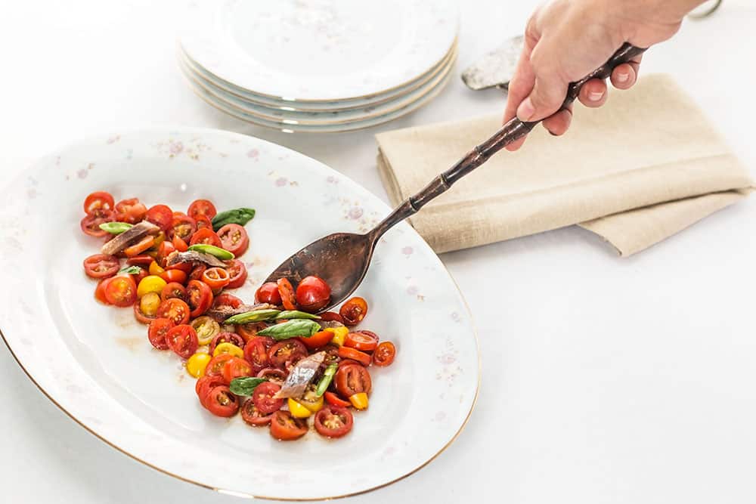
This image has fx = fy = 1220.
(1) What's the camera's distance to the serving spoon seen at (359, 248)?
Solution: 76.0 centimeters
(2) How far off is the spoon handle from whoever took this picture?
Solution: 70.7 centimeters
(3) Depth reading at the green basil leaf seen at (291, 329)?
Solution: 70.8 centimeters
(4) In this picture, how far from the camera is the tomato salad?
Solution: 73.0 centimeters
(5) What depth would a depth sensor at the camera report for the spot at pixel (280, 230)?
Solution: 80.3 centimeters
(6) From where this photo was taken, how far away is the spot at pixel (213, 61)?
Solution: 84.0 centimeters
